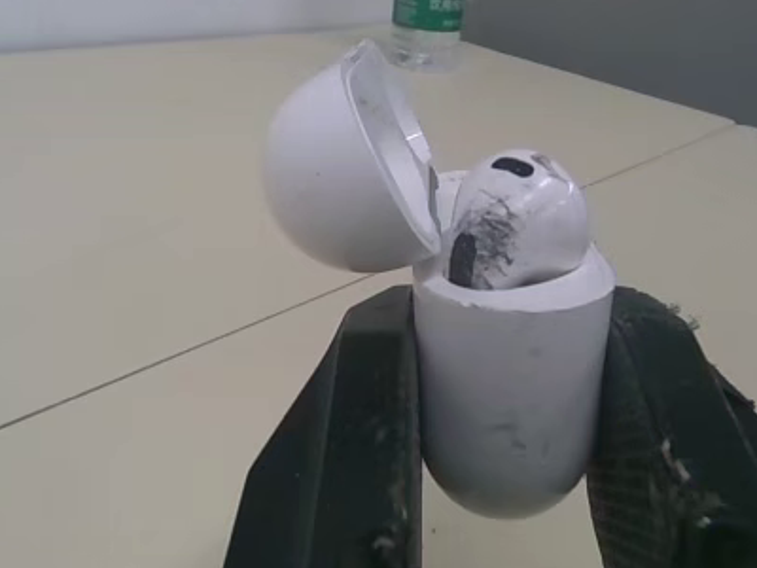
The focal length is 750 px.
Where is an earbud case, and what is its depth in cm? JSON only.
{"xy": [506, 406], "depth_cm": 7.2}
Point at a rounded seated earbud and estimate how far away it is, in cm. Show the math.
Location: (513, 220)
Opposite edges: (451, 220), (585, 220)
Apparent span = 585 - 451 = 134 px
Actual span ≈ 1.3 cm
Depth = focal length × actual span / apparent span = 750 × 1.3 / 134 = 7.3 cm
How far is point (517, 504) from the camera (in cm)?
7.8
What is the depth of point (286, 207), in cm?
7.2
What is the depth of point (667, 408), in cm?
6.5
